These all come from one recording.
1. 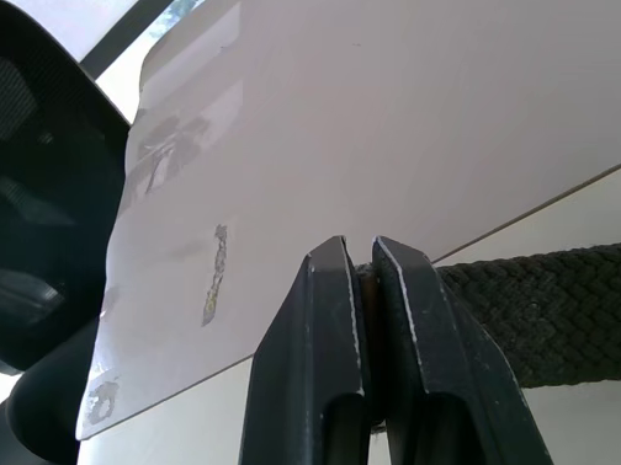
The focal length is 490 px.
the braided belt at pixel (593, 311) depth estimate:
9.6 centimeters
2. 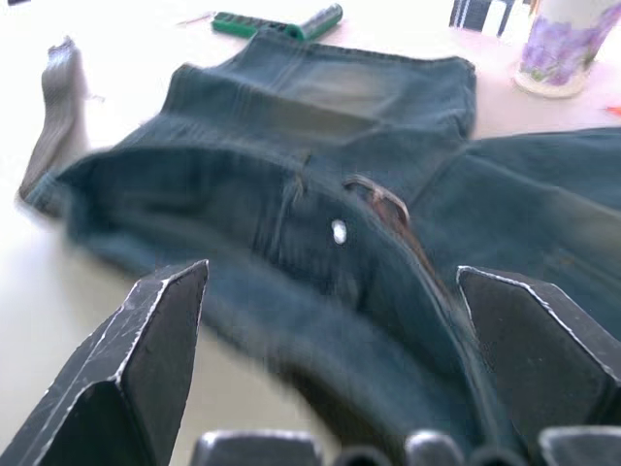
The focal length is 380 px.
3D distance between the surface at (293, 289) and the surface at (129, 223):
12.1 centimeters
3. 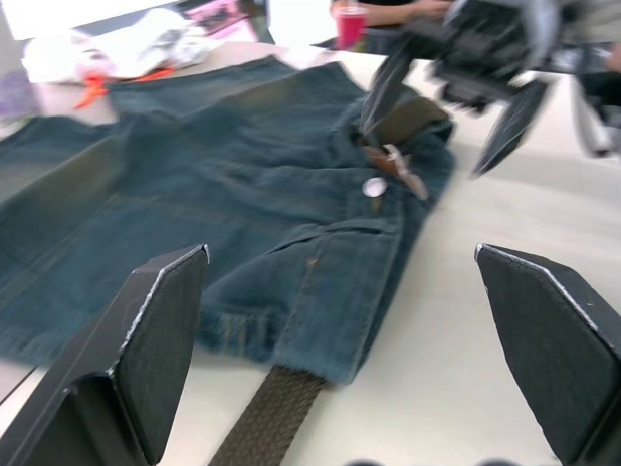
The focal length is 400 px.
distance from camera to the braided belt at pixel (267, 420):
19.4 centimeters
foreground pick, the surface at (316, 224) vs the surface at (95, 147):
the surface at (316, 224)
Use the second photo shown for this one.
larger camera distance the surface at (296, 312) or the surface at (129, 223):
the surface at (129, 223)
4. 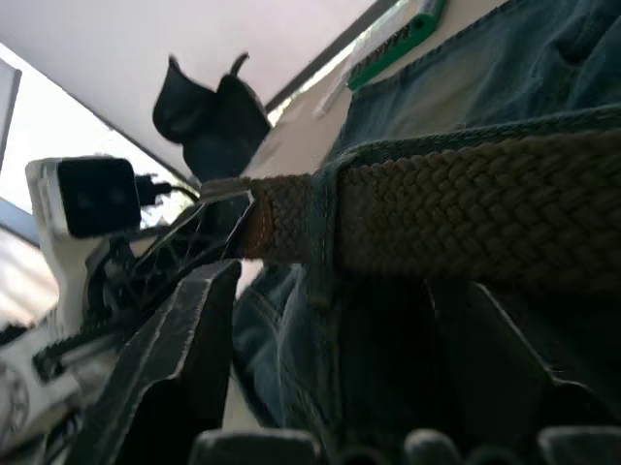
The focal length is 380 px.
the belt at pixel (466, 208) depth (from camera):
7.4 centimeters
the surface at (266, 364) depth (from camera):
26.7 centimeters
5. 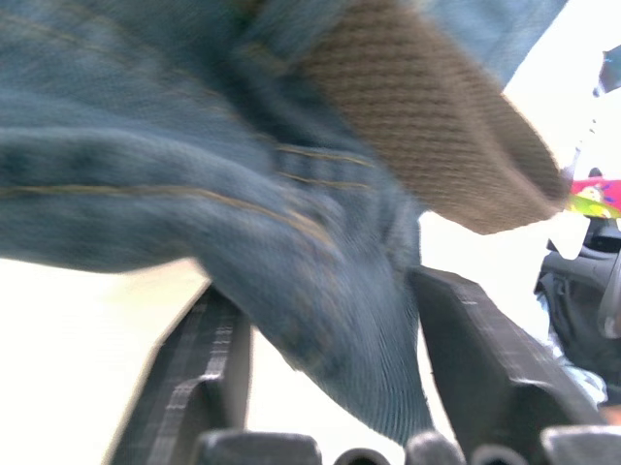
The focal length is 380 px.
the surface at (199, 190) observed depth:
6.1 centimeters
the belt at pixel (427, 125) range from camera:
9.1 centimeters
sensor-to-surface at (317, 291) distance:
6.6 centimeters
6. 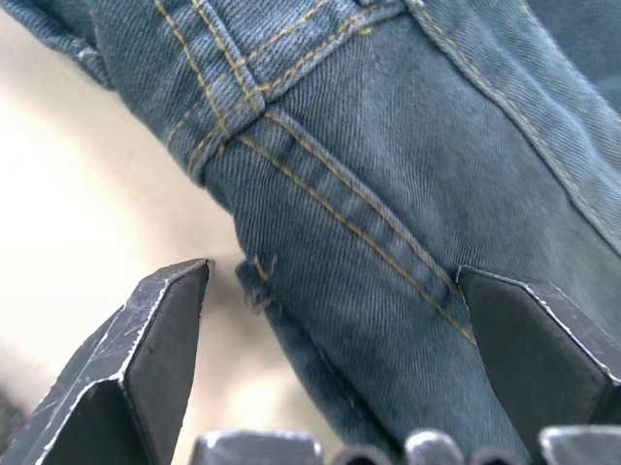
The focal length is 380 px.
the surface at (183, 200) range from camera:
10.7 centimeters
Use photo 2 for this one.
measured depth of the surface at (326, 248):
20.7 centimeters
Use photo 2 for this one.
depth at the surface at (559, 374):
6.7 centimeters
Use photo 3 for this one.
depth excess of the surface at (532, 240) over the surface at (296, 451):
10.8 centimeters
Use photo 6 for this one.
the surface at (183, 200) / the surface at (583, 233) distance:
11.6 centimeters
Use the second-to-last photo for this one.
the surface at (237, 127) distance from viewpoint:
8.8 centimeters
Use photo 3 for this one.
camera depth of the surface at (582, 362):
6.4 centimeters
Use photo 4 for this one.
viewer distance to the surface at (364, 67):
53.1 centimeters
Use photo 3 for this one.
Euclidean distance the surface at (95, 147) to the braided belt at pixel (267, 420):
32.7 centimeters
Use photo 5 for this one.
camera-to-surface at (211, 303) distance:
6.7 centimeters
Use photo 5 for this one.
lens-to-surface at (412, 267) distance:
10.3 centimeters
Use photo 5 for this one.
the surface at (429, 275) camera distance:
9.0 centimeters
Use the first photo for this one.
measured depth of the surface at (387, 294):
8.1 centimeters
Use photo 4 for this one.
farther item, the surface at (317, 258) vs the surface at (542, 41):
the surface at (542, 41)
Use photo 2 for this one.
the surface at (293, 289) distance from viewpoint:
21.0 centimeters
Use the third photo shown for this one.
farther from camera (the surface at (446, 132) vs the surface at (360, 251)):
the surface at (446, 132)
